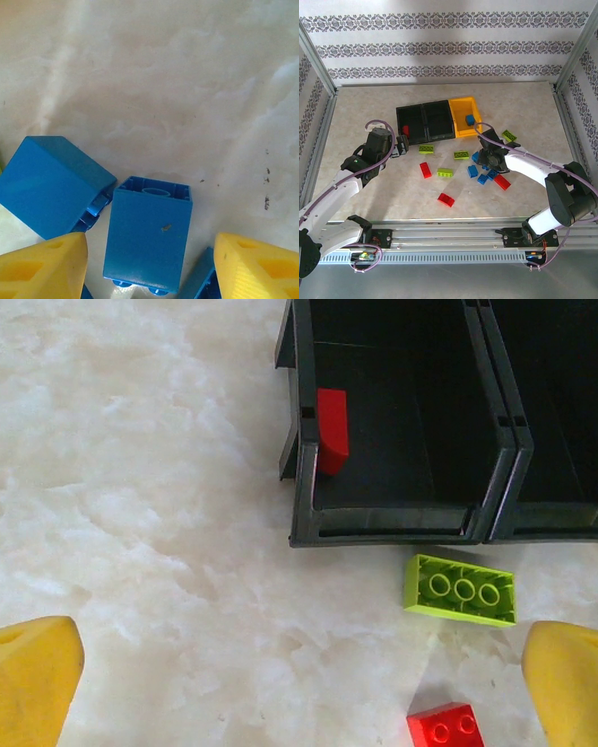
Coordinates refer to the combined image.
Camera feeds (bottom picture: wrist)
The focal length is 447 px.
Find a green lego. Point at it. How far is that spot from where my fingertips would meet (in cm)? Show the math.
Where the fingertips would meet: pixel (302, 641), depth ≈ 9.4 cm
Green lego: pixel (461, 590), depth ≈ 27.4 cm
Ahead = object depth - fingertip depth = 27.4 - 9.4 = 18.0 cm
Right of the fingertips ≈ 10.0 cm
Down from the fingertips ≈ 3.4 cm
Distance = √(ahead² + right² + down²) = √(18.0² + 10.0² + 3.4²) = 20.9 cm
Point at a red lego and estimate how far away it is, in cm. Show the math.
Position in the image: (331, 425)
Edge pixels: (332, 389), (333, 475)
Span in the image = √((333 - 332)² + (475 - 389)²) = 86 px
True span ≈ 5.6 cm
Depth = focal length × true span / span in the image = 447 × 5.6 / 86 = 29.1 cm
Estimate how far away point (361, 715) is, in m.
0.247
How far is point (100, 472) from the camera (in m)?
0.276
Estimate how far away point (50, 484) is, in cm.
26.7
